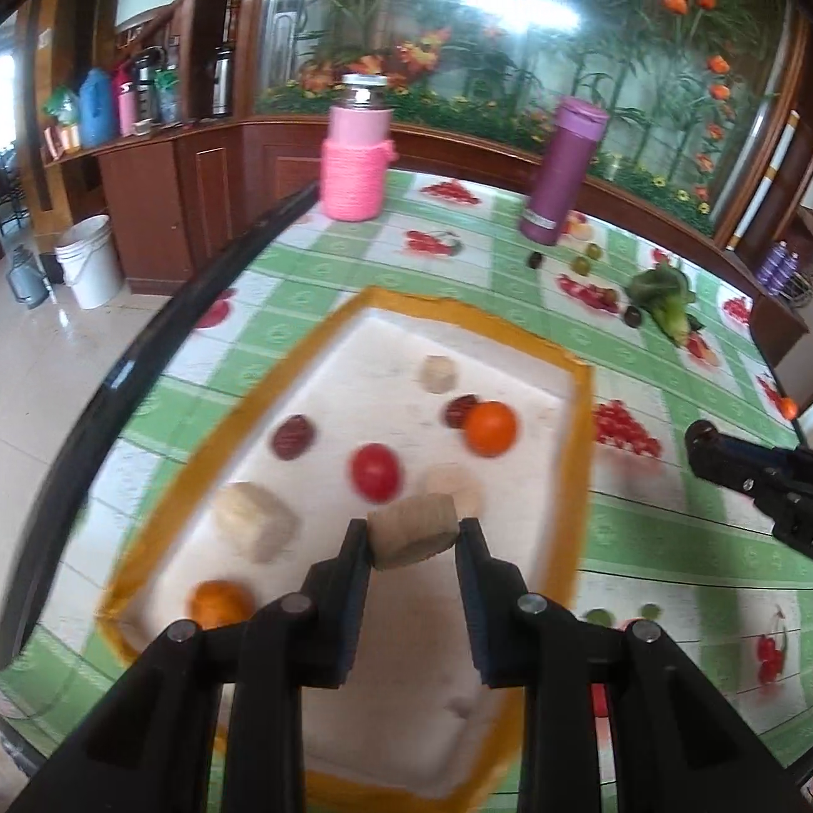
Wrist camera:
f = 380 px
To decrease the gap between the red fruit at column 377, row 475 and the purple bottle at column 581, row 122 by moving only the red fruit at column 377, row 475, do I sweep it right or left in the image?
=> Right.
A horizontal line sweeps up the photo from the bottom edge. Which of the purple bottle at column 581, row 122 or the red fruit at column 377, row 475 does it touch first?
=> The red fruit.
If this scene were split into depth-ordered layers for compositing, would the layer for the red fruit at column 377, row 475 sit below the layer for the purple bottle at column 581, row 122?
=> No.
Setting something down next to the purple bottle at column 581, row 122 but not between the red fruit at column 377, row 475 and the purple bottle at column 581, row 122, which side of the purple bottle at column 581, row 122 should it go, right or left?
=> Right.
